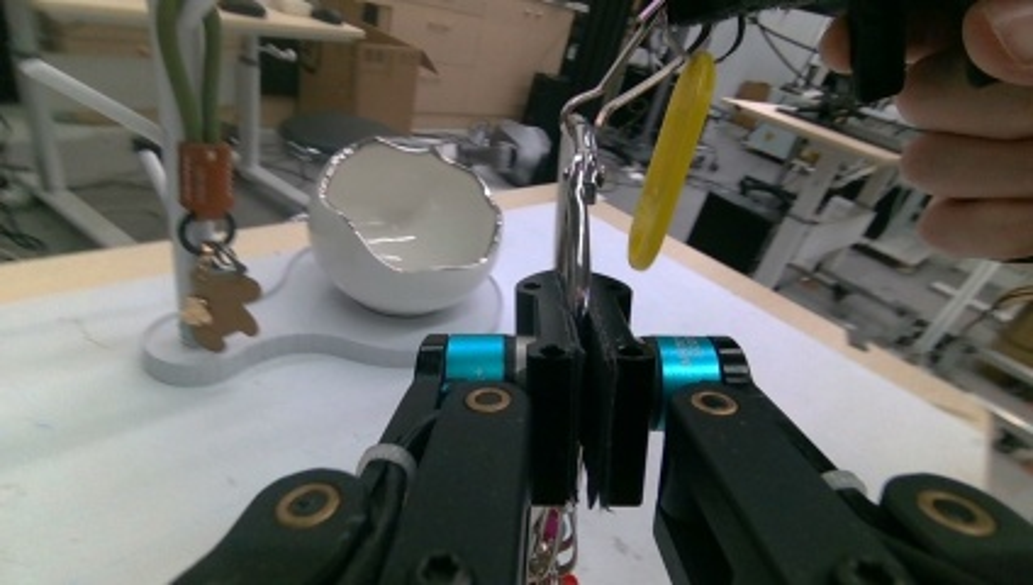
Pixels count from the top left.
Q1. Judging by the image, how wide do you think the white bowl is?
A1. roughly 125mm

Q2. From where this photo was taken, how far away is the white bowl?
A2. roughly 426mm

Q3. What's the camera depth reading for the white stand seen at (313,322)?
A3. roughly 351mm

